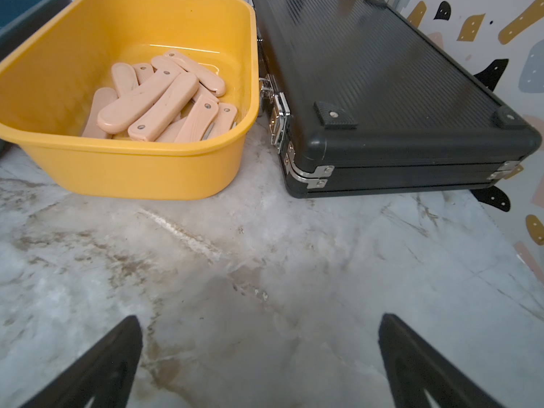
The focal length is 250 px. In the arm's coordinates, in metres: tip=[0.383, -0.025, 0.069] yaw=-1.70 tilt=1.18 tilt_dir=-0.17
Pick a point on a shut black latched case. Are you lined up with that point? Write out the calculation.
Shut black latched case: at (389, 67)
Going straight down, the gripper lands at: (252, 354)
Offset right in the image ~ 0.118 m
Offset up in the image ~ 0.210 m
Image right, in the arm's axes = (cos(yaw), sin(yaw)) = (cos(-1.70), sin(-1.70)) = (-0.129, -0.992)
Image up, in the arm's axes = (-sin(yaw), cos(yaw)) = (0.992, -0.129)
Move = offset right * image right + offset up * image up = 0.118 * (-0.129, -0.992) + 0.210 * (0.992, -0.129) = (0.193, -0.144) m
Target = tip + move = (0.383, -0.025) + (0.193, -0.144) = (0.576, -0.169) m
Length of the move = sqrt(0.193**2 + (-0.144)**2) = 0.241 m
Lined up (within 0.02 m)? 0.241 >= 0.02, so no
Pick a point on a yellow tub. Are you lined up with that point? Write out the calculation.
Yellow tub: at (129, 172)
Going straight down, the gripper lands at: (252, 354)
Offset right in the image ~ -0.081 m
Offset up in the image ~ 0.077 m
Image right, in the arm's axes = (cos(yaw), sin(yaw)) = (cos(-1.70), sin(-1.70)) = (-0.129, -0.992)
Image up, in the arm's axes = (-sin(yaw), cos(yaw)) = (0.992, -0.129)
Move = offset right * image right + offset up * image up = -0.081 * (-0.129, -0.992) + 0.077 * (0.992, -0.129) = (0.087, 0.070) m
Target = tip + move = (0.383, -0.025) + (0.087, 0.070) = (0.470, 0.045) m
Length of the move = sqrt(0.087**2 + 0.070**2) = 0.112 m
Lined up (within 0.02 m)? 0.112 >= 0.02, so no
